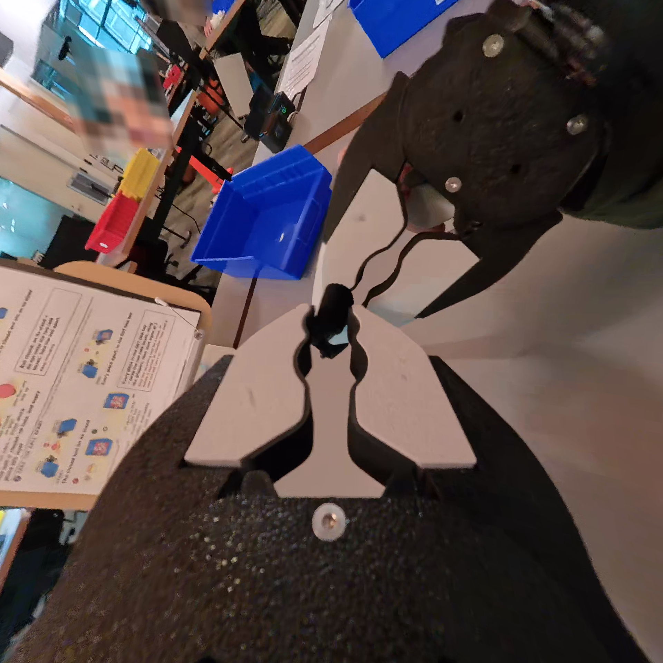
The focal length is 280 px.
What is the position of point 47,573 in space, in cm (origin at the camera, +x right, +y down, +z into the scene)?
(-147.1, 125.2, 143.9)

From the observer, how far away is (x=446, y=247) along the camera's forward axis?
5.11 inches

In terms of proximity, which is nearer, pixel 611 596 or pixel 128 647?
pixel 128 647

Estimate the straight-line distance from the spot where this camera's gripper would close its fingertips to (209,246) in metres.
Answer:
0.600

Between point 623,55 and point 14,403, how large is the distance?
0.614 m

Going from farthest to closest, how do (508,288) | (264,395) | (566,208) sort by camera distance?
(508,288), (566,208), (264,395)

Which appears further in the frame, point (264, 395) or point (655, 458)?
point (655, 458)

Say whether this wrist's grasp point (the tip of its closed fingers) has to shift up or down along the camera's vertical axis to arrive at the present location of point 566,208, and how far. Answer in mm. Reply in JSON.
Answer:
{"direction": "up", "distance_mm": 54}

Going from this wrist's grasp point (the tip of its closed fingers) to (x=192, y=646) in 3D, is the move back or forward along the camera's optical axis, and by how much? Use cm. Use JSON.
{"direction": "back", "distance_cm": 10.6}

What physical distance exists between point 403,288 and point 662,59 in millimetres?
106

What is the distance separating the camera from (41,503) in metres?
0.359

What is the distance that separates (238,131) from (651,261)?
14.734ft

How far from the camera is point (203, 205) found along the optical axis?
350.2 centimetres

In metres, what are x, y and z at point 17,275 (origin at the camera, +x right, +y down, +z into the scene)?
(-0.453, -0.081, 0.402)

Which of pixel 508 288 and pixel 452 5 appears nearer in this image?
pixel 508 288

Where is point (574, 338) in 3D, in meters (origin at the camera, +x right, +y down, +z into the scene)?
(0.206, 0.006, 0.236)

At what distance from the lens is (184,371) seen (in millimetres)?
440

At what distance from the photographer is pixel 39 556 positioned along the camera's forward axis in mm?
1404

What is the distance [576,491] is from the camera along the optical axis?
0.677 feet

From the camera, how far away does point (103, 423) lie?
39.9 cm

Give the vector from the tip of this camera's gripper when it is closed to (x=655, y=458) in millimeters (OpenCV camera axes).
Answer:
(220, 96, 45)

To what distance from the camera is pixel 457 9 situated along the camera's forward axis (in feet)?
1.497

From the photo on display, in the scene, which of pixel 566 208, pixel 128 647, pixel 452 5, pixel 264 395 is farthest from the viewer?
pixel 452 5

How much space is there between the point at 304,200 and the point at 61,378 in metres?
0.510

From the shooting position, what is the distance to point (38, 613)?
72.54 inches

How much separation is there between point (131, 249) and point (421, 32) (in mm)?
1705

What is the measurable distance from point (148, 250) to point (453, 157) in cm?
199.3
